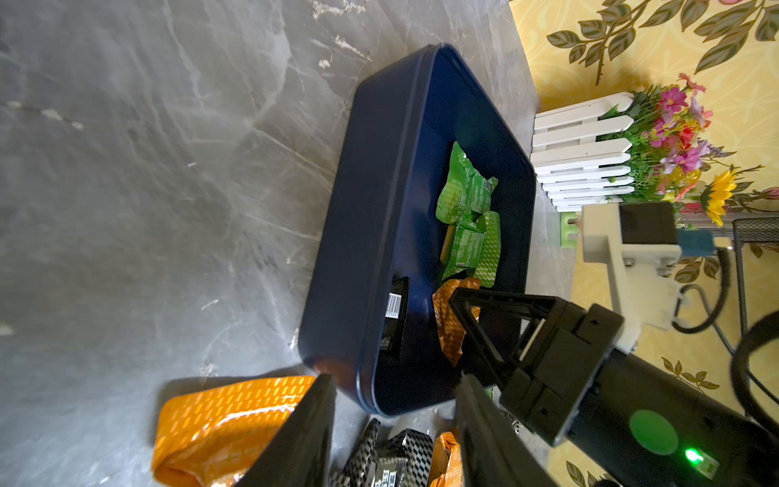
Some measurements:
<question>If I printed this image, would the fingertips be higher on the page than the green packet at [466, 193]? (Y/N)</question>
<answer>N.</answer>
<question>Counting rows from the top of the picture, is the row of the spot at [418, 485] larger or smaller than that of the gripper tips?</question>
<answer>Larger.</answer>
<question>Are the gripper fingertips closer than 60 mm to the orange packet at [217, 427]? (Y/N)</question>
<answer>N.</answer>
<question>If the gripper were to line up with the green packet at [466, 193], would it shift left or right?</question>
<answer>Right.</answer>
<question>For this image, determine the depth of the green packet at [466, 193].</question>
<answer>258 mm.</answer>
